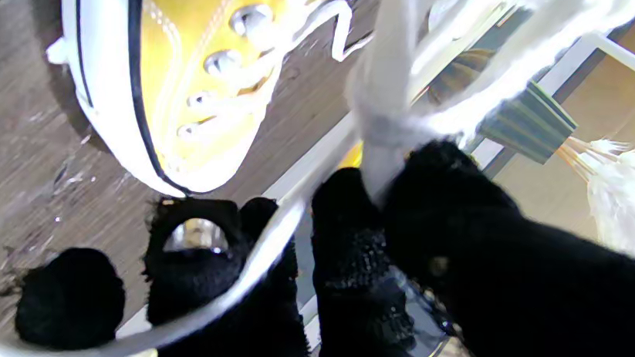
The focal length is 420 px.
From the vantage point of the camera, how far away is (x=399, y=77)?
9.9cm

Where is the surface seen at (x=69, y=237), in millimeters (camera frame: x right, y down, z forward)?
(-149, 35, 229)

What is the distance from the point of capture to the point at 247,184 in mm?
443

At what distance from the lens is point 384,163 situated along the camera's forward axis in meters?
0.098

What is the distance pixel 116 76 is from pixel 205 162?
0.060 meters

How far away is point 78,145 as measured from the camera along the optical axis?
0.600ft

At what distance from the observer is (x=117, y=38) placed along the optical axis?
0.120 metres

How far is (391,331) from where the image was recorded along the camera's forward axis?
3.98 inches

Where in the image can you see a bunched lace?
(383,129)

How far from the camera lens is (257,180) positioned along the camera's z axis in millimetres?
456

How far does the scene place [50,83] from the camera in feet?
0.479

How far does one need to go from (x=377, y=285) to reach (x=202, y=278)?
0.044 m

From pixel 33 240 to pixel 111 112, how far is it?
113 mm

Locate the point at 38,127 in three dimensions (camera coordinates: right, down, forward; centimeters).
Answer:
(-11.1, -2.1, 15.5)

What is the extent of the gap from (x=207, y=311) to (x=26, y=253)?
7.31 inches
